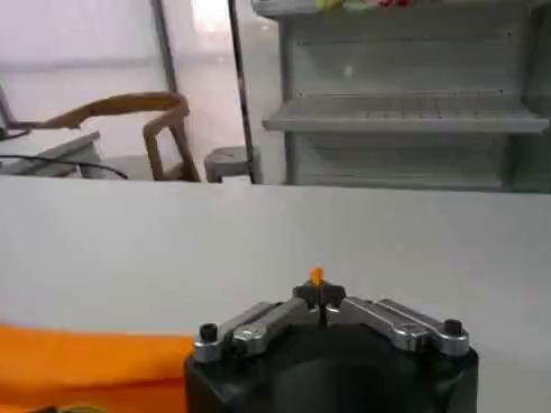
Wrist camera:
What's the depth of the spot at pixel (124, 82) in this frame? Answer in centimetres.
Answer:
213.4 centimetres, roughly.
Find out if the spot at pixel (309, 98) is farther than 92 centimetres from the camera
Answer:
yes
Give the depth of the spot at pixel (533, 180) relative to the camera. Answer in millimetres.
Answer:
It's roughly 1160 millimetres from the lens.
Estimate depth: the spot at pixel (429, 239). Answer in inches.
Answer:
About 16.7 inches.
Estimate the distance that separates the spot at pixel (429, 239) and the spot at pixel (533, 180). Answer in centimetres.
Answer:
Straight line: 100.9 centimetres.
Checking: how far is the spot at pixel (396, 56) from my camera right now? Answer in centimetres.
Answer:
140.0 centimetres or so.
